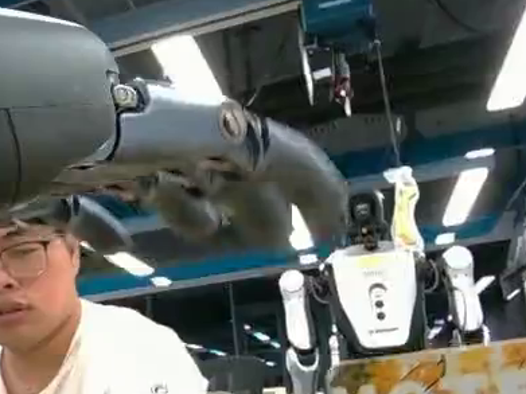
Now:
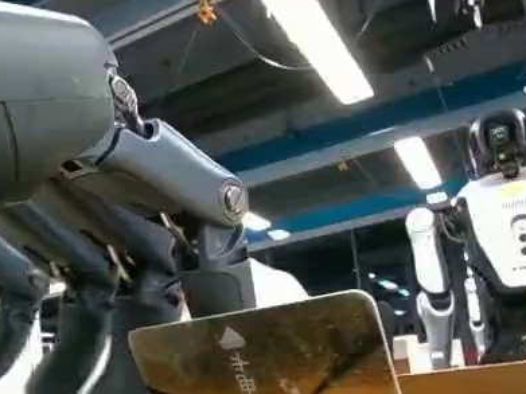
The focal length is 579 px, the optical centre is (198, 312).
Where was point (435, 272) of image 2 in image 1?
[303, 330]
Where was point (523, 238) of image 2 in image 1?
[379, 304]
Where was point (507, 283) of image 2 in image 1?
[364, 343]
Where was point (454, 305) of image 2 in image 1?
[318, 362]
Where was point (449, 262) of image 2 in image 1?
[316, 321]
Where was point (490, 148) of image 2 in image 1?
[354, 222]
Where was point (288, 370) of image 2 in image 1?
out of view
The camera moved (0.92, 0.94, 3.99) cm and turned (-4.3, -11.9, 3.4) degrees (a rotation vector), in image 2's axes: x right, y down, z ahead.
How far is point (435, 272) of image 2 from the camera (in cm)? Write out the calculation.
In image 1: (303, 330)
Lens distortion: small
Corrected for the turn = (303, 330) rotated by (4.3, 11.9, -3.4) degrees = (434, 276)
Shift in y = 276 - 272 = 4 px, too small to triangulate
Depth by eye ≈ 156.1 cm
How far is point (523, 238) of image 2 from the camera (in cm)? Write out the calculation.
In image 1: (379, 304)
Lens distortion: small
Corrected for the turn = (379, 304) rotated by (4.3, 11.9, -3.4) degrees = (521, 242)
Shift in y = 242 - 238 = 4 px, too small to triangulate
Depth by eye ≈ 144.7 cm
